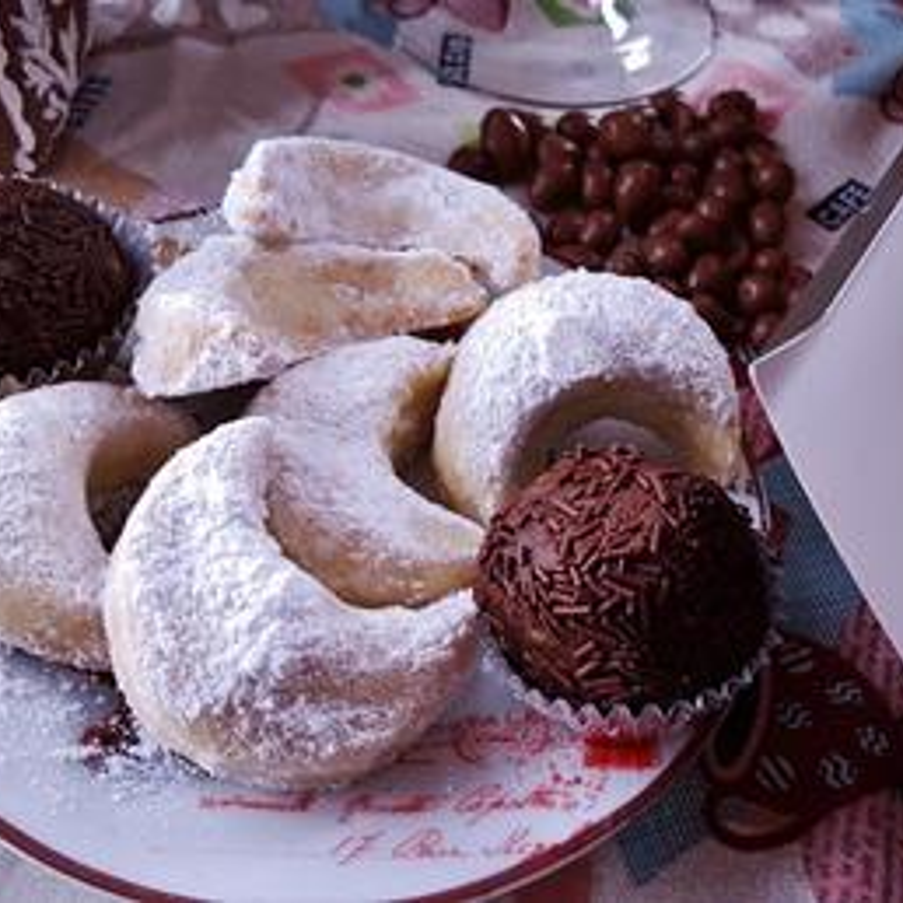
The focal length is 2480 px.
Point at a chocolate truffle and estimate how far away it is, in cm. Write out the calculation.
Position in the image: (624, 582)
Edges: (481, 558), (768, 607)
Apparent size = √((768 - 481)² + (607 - 558)²) = 291 px
Physical size ≈ 4.0 cm
Depth = focal length × physical size / apparent size = 2480 × 4.0 / 291 = 34.1 cm
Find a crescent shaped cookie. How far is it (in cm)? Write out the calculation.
Position in the image: (264, 631)
Edges: (134, 512), (400, 750)
Apparent size = √((400 - 134)² + (750 - 512)²) = 357 px
Physical size ≈ 4.9 cm
Depth = focal length × physical size / apparent size = 2480 × 4.9 / 357 = 34.0 cm
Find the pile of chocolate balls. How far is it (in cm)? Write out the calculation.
Position in the image: (659, 201)
Edges: (481, 124), (806, 271)
Apparent size = √((806 - 481)² + (271 - 124)²) = 357 px
Physical size ≈ 6.7 cm
Depth = focal length × physical size / apparent size = 2480 × 6.7 / 357 = 46.5 cm
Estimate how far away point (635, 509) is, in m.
0.340
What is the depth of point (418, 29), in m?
0.514
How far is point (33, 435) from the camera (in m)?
0.360
